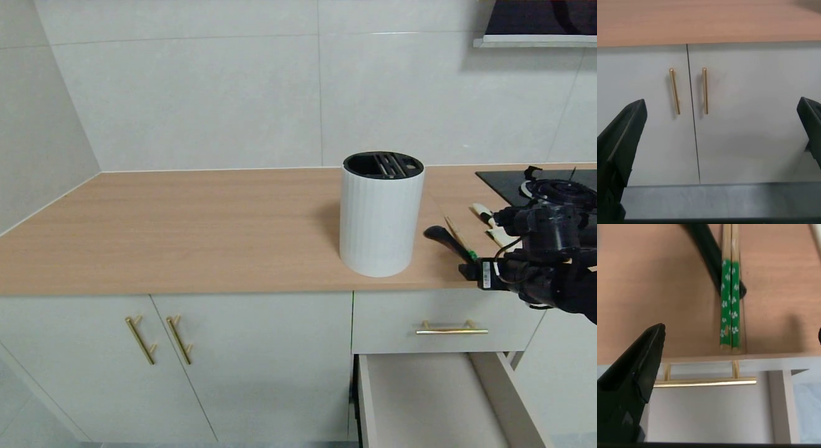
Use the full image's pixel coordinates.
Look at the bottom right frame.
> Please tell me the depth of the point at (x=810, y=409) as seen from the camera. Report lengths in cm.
81.8cm, roughly.
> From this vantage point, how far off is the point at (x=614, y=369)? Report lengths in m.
Looks like 0.088m.
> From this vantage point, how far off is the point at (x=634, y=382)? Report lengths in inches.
Around 3.5in.
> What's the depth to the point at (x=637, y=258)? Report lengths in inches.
Its depth is about 6.9in.
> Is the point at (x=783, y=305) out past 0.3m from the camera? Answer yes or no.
no
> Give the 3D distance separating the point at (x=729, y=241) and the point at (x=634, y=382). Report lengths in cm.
13.8cm
